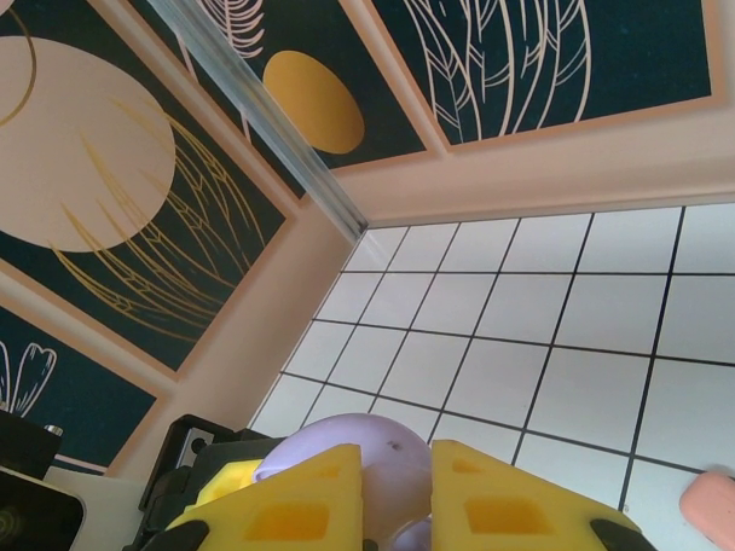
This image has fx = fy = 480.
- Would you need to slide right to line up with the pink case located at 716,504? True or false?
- true
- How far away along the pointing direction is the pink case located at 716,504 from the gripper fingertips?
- 17.0 cm
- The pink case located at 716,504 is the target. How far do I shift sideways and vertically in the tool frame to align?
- 23.5 cm right, then 21.5 cm down
